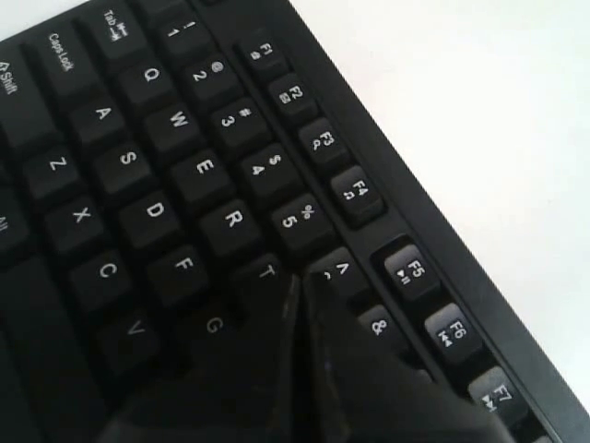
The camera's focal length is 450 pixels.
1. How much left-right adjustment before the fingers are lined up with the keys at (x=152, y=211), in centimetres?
4.3 centimetres to the left.
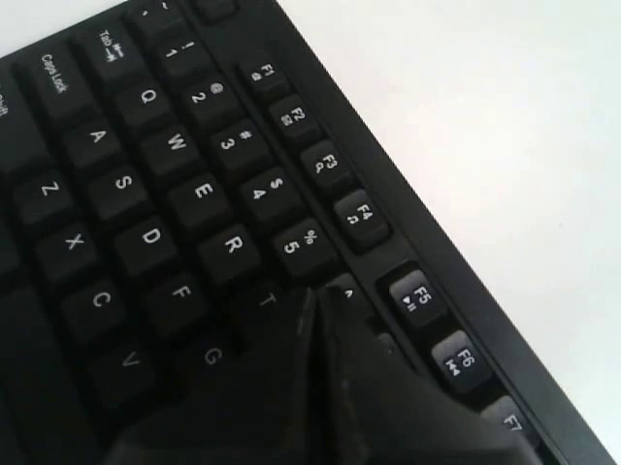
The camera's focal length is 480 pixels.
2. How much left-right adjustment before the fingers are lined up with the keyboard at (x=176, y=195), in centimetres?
4.1 centimetres to the left.
